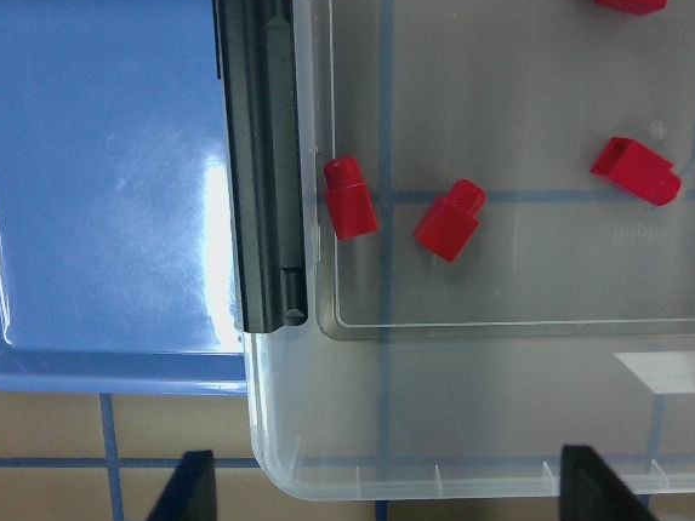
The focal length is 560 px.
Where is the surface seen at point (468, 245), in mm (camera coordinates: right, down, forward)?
(97, -12, 452)

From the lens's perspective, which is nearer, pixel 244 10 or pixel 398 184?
pixel 244 10

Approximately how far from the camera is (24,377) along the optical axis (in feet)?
1.493

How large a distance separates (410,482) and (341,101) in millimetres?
270

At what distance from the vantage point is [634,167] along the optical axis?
15.87 inches

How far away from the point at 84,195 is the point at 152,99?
94mm

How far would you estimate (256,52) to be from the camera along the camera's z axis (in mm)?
252

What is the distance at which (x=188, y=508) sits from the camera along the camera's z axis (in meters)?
0.121

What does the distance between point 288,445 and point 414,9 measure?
12.29 inches

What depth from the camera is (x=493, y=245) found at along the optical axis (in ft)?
1.485

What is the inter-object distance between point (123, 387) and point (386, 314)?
8.84 inches

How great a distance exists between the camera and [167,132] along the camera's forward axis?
16.88 inches

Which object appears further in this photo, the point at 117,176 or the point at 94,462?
the point at 94,462

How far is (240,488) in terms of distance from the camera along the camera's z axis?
0.507m

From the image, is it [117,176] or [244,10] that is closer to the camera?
[244,10]

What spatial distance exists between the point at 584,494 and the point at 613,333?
1.246 ft

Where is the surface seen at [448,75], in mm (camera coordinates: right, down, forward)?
(75, -138, 420)

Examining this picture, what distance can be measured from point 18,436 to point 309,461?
1.057 ft

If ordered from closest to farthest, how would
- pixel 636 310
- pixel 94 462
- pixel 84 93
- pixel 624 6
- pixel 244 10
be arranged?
1. pixel 244 10
2. pixel 624 6
3. pixel 84 93
4. pixel 636 310
5. pixel 94 462

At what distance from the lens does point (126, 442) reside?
49.4 centimetres

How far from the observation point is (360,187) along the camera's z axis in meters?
0.402

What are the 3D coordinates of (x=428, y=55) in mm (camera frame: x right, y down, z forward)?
(60, -152, 416)

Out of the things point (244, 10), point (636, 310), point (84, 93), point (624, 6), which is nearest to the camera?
point (244, 10)
